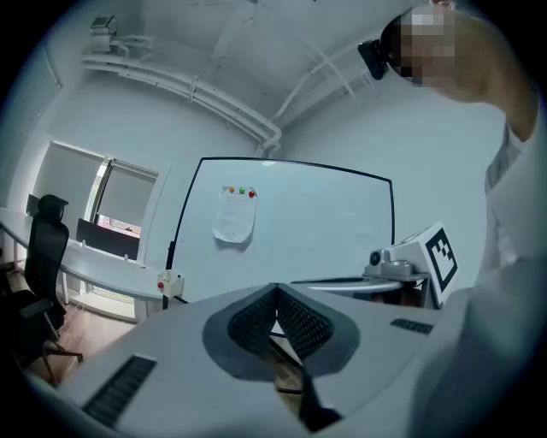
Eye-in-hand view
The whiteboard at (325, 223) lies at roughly 22.7 inches from the camera.
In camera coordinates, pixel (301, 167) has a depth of 25.6 inches.
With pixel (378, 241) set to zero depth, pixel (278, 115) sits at 38.0 inches.
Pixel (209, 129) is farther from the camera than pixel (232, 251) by 32.8 inches.
